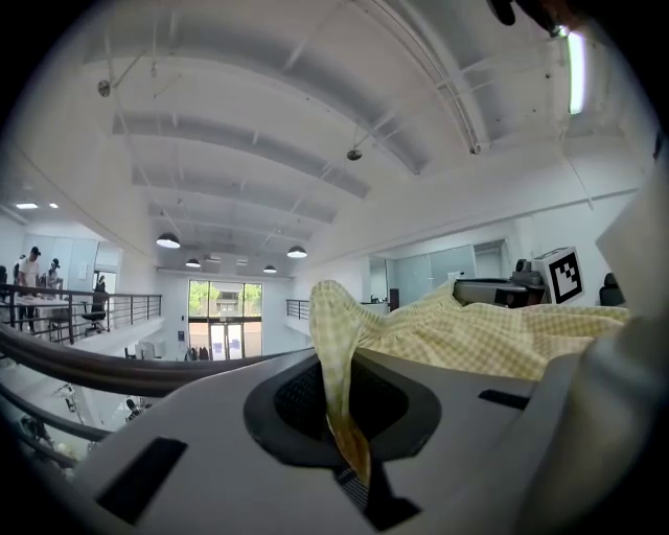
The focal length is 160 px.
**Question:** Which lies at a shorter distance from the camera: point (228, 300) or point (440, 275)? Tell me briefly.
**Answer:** Point (440, 275) is nearer the lens.

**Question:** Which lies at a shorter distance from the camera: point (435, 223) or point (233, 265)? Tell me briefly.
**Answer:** Point (435, 223) is nearer the lens.

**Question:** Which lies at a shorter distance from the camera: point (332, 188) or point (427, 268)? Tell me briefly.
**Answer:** Point (332, 188) is nearer the lens.

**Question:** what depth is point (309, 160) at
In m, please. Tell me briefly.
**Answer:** The depth is 2.89 m.

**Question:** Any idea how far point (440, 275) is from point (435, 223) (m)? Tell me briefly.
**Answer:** Just about 2.21 m.

